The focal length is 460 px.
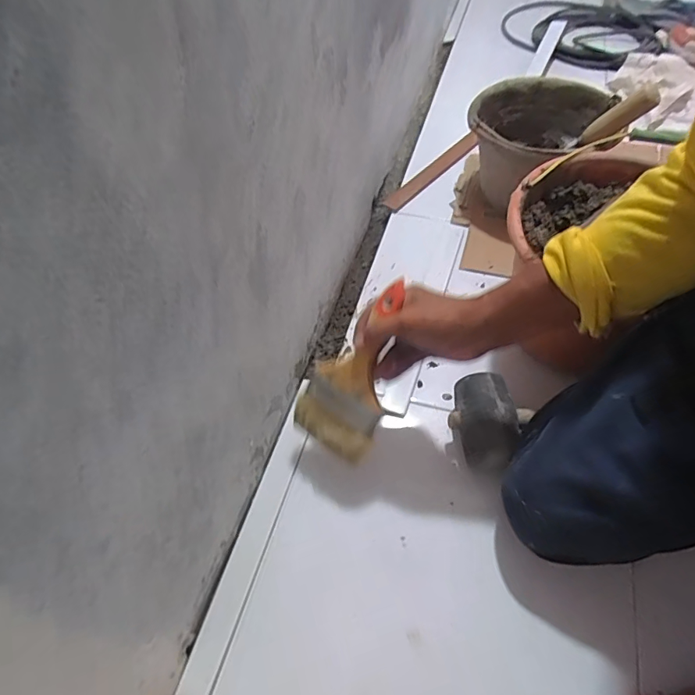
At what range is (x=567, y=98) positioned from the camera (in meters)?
0.879

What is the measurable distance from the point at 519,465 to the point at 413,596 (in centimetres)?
18.6

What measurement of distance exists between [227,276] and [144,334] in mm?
115

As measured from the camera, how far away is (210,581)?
19.12 inches

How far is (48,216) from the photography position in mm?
225

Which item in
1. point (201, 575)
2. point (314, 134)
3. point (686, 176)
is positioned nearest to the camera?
point (686, 176)

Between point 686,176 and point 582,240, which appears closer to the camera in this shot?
point 686,176

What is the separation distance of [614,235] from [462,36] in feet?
4.248

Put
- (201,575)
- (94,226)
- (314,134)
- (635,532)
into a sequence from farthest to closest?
(314,134), (201,575), (635,532), (94,226)

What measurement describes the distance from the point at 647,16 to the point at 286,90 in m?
1.436

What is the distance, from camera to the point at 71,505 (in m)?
0.269

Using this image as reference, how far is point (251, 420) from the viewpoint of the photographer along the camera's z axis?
520mm

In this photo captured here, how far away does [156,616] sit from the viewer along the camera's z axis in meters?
0.390

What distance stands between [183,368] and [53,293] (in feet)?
0.445

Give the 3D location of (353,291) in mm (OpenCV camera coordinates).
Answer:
(11, -97, 821)

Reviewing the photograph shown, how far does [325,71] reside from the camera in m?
0.540

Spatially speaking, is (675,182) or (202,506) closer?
(675,182)

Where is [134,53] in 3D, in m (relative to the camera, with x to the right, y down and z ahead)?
(-0.117, -0.161, 0.266)

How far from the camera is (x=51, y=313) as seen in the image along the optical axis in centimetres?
23.5

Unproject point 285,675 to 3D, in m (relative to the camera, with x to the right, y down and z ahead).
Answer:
(-0.062, 0.331, 0.451)

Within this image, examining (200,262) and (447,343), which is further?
(447,343)

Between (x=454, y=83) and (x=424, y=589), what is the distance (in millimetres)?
1243

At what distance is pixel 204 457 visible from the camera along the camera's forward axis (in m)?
0.425
